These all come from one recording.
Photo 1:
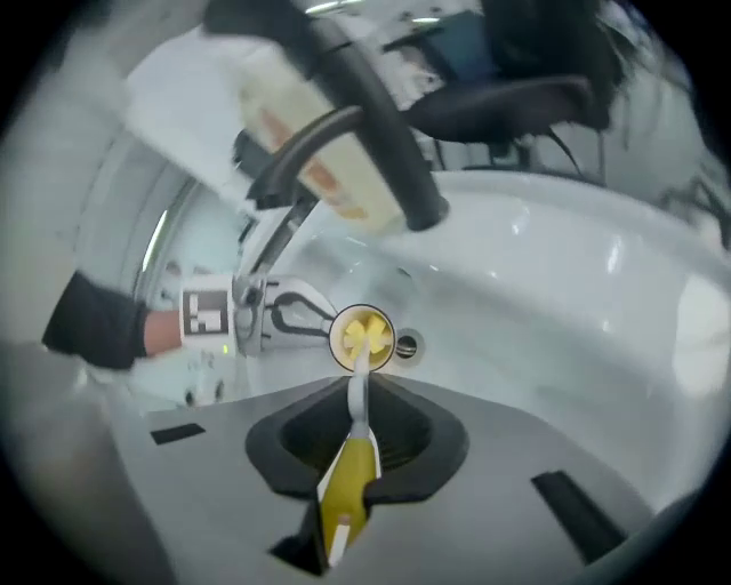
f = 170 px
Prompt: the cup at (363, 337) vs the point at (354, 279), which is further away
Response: The point at (354, 279)

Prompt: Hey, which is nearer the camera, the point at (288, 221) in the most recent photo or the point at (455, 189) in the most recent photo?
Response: The point at (455, 189) in the most recent photo

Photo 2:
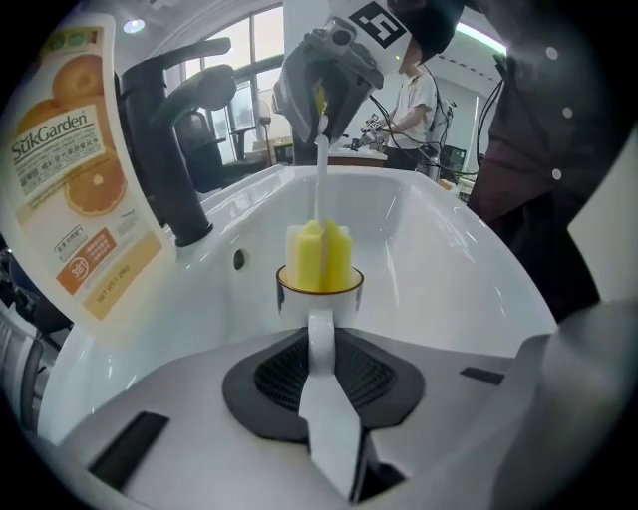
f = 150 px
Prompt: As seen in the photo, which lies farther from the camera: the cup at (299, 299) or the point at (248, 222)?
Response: The point at (248, 222)

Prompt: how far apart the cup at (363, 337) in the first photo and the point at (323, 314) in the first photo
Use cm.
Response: About 6.5 cm

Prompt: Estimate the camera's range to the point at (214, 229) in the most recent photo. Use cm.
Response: About 14.7 cm

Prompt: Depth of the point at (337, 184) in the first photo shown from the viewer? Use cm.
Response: About 15.5 cm

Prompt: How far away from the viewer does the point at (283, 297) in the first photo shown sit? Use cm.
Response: About 22.0 cm

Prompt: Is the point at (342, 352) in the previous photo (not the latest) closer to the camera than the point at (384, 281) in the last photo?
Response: Yes

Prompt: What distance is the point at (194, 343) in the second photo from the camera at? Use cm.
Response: About 9.3 cm

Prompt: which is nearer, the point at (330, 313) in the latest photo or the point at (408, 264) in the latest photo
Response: The point at (330, 313) in the latest photo

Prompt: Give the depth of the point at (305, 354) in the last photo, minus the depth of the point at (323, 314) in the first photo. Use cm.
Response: -13.8 cm

